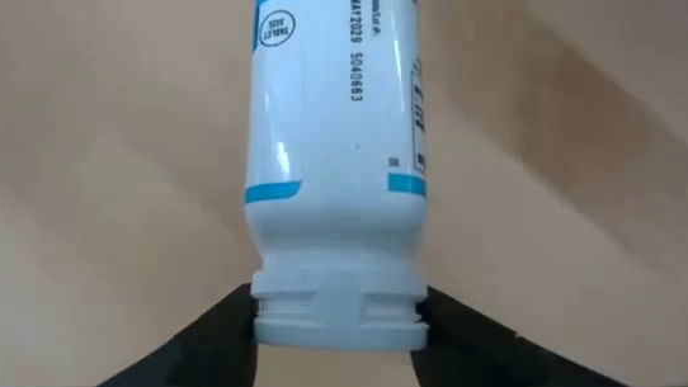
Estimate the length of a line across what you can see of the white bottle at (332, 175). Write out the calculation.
Actual span ≈ 3.7 cm
Edges: (248, 175), (424, 175)
Apparent span = 424 − 248 = 176 px
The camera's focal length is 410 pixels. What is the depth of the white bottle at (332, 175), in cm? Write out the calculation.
Depth = focal length × actual span / apparent span = 410 × 3.7 / 176 = 8.6 cm
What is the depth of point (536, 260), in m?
0.164
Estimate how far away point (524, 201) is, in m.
0.162
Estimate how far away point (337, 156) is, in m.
0.083
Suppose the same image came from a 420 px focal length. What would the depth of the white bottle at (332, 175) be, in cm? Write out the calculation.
Depth = focal length × actual span / apparent span = 420 × 3.7 / 176 = 8.8 cm
